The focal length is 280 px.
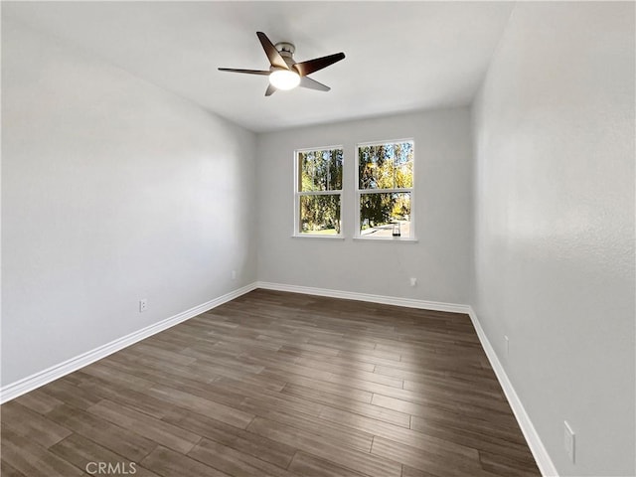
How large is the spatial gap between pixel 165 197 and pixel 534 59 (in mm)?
3407

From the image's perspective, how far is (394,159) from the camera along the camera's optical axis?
402 centimetres

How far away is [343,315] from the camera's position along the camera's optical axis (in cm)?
358

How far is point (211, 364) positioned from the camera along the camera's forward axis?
242cm

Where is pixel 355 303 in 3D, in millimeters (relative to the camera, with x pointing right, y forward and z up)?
(550, 4059, -960)

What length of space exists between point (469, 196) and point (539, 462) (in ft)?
9.39

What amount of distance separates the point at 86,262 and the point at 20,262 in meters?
0.44

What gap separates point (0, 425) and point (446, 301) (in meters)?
4.24

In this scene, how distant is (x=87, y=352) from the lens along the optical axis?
2438 millimetres

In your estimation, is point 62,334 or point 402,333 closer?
point 62,334

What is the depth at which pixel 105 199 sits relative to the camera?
2.55 m

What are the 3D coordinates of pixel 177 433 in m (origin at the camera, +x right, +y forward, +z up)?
(-0.84, 1.64, -1.16)

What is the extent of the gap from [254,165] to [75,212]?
281cm

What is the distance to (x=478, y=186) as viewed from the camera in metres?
3.03

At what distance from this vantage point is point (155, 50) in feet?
7.69

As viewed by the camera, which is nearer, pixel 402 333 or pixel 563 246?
pixel 563 246

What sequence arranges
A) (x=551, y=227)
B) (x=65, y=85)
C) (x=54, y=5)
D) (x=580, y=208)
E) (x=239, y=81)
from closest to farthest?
(x=580, y=208) < (x=551, y=227) < (x=54, y=5) < (x=65, y=85) < (x=239, y=81)

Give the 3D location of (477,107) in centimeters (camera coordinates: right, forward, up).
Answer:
(179, 309, 147)

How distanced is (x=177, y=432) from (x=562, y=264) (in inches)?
87.3

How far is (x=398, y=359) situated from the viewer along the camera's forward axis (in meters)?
2.48

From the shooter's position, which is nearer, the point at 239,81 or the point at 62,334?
the point at 62,334

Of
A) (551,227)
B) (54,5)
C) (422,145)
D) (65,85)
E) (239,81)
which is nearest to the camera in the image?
(551,227)

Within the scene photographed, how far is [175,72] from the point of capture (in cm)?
271
